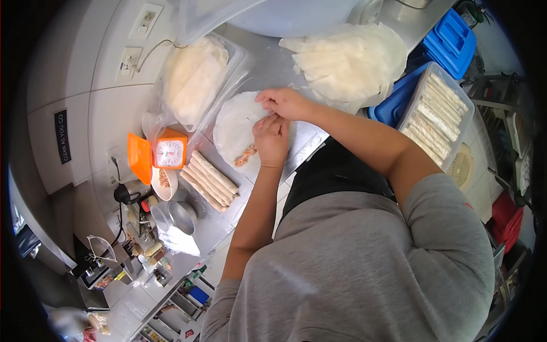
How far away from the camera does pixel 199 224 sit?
0.723 meters

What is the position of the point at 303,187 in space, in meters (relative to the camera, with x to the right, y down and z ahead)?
(0.064, 0.029, 0.404)

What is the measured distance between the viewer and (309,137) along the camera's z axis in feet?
1.374

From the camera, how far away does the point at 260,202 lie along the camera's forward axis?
36.7 cm

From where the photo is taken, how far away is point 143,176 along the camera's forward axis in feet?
1.570

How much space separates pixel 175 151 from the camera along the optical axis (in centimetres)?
54.2

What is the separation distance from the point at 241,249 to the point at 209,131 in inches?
14.69

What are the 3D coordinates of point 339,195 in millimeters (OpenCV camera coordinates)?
(113, 35, 296)

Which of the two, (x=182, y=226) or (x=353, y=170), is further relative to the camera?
(x=182, y=226)

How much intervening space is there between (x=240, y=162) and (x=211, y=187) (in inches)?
6.30

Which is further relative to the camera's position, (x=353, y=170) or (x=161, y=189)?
(x=161, y=189)

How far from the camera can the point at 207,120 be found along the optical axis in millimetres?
496

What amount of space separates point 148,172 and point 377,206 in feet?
2.079

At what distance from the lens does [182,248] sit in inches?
33.24

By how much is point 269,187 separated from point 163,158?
0.421 m

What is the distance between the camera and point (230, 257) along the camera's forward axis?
0.334 meters

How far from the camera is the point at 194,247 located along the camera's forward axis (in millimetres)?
811

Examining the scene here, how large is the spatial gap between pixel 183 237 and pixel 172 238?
10.4 centimetres

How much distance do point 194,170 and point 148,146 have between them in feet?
0.616

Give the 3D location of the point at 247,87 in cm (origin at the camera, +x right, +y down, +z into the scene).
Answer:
(-7.6, -23.2, 41.8)
